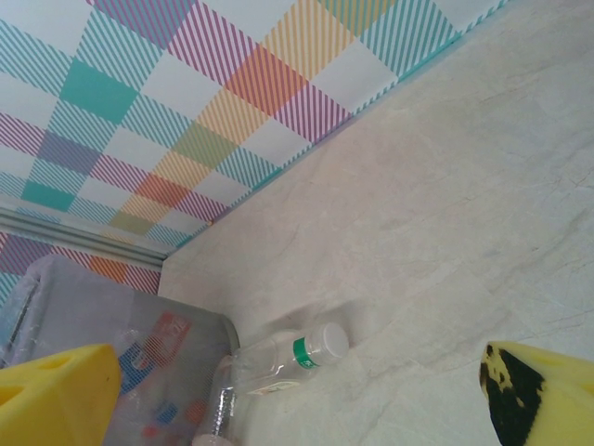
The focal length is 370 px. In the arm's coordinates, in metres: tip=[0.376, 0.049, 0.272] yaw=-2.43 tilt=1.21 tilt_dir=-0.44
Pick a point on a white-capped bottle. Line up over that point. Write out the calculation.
White-capped bottle: pixel (275, 364)
Going straight down, the gripper lands at: (586, 416)
Error right in the image ≈ -0.273 m
Error up in the image ≈ 0.068 m
Image right, in the arm's axes = (cos(yaw), sin(yaw)) = (cos(-2.43), sin(-2.43)) = (-0.757, -0.653)
Image up, in the arm's axes = (-sin(yaw), cos(yaw)) = (0.653, -0.757)
Move = error right × image right + error up × image up = -0.273 × (-0.757, -0.653) + 0.068 × (0.653, -0.757) = (0.251, 0.127) m
Goal = tip + move = (0.376, 0.049) + (0.251, 0.127) = (0.627, 0.176) m
Length of the move = √(0.251² + 0.127²) = 0.281 m
Lined up already (within 0.02 m)? 0.281 ≥ 0.02, so no
